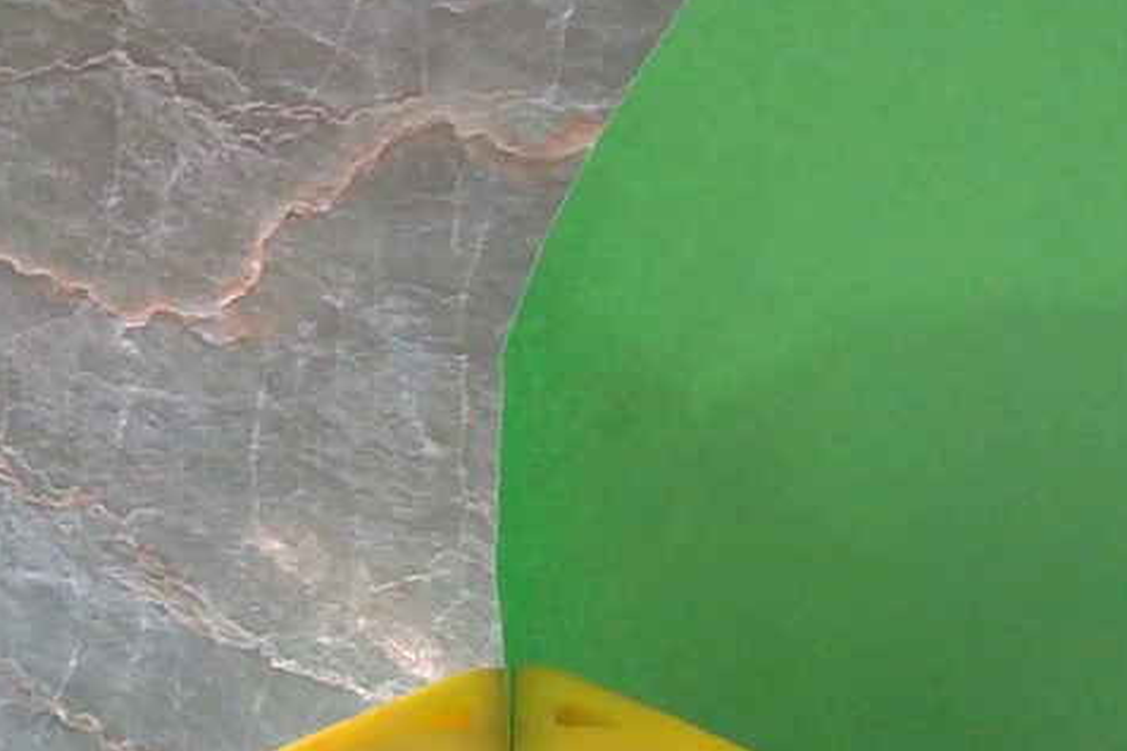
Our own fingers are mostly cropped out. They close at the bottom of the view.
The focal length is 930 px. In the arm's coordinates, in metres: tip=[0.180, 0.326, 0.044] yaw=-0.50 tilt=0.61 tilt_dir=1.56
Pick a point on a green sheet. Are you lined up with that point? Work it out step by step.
Green sheet: at (885, 420)
Spot straight below the gripper: (596, 647)
Gap right in the picture ≈ 0.036 m
Gap up in the picture ≈ 0.030 m
Picture right, in the arm's axes = (cos(yaw), sin(yaw)) = (cos(-0.50), sin(-0.50)) = (0.878, -0.479)
Picture up, in the arm's axes = (-sin(yaw), cos(yaw)) = (0.479, 0.878)
Move = gap right · picture right + gap up · picture up = 0.036 · (0.878, -0.479) + 0.030 · (0.479, 0.878) = (0.046, 0.009) m
New position = tip + move = (0.180, 0.326) + (0.046, 0.009) = (0.226, 0.335) m
Distance to move = √(0.046² + 0.009²) = 0.047 m
Lined up (within 0.02 m)? 0.047 ≥ 0.02, so no
